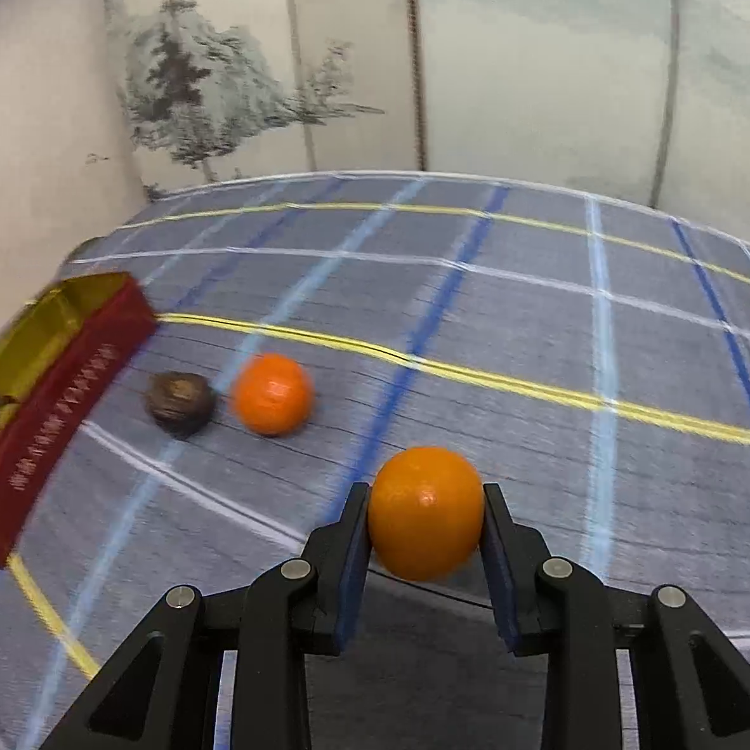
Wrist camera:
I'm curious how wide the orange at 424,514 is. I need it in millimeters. I'd put it at 31 mm.
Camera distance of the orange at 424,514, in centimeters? The camera is 9.5 cm from the orange at 424,514.
